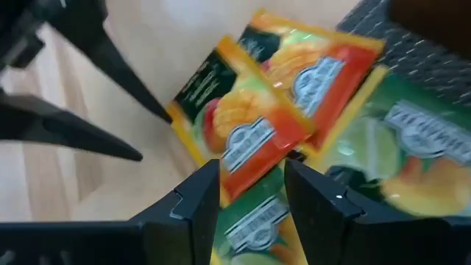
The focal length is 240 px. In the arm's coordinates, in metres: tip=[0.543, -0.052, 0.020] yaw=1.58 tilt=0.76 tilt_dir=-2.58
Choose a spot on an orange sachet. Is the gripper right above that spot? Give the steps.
Orange sachet: pixel (262, 129)
Going straight down, the gripper lands at: (266, 174)
Gap right in the picture: about 0.000 m
Gap up in the picture: about 0.023 m
Picture right, in the arm's axes = (cos(yaw), sin(yaw)) = (cos(1.58), sin(1.58)) = (-0.009, 1.000)
Picture up, in the arm's axes = (-sin(yaw), cos(yaw)) = (-1.000, -0.009)
Move = gap right * picture right + gap up * picture up = 0.000 * (-0.009, 1.000) + 0.023 * (-1.000, -0.009) = (-0.023, 0.000) m
New position = tip + move = (0.543, -0.052) + (-0.023, 0.000) = (0.520, -0.052) m
Length of the move = sqrt((-0.023)^2 + 0.000^2) = 0.023 m
Lined up (within 0.02 m)? 0.023 >= 0.02, so no
